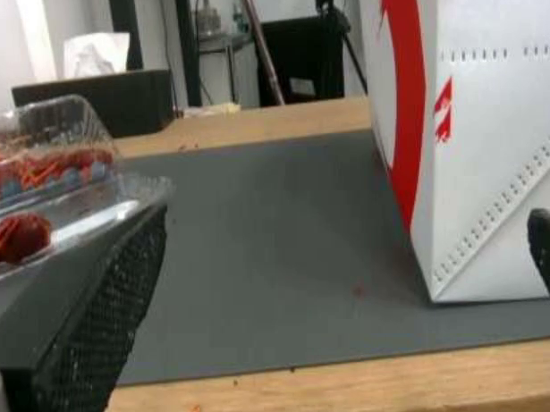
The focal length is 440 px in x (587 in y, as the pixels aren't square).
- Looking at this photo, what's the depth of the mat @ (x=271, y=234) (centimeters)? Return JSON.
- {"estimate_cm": 33.8}
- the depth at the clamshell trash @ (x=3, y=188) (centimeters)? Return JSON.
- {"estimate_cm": 44.0}
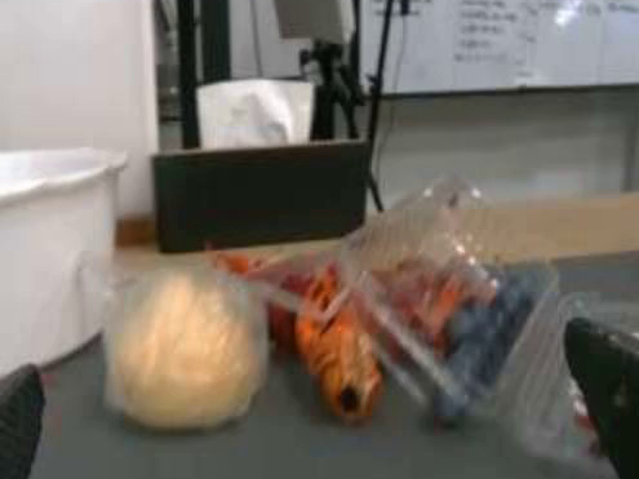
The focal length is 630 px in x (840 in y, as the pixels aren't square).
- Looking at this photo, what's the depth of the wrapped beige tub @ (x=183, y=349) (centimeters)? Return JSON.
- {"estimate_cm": 30.5}
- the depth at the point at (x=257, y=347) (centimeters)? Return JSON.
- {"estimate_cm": 34.0}
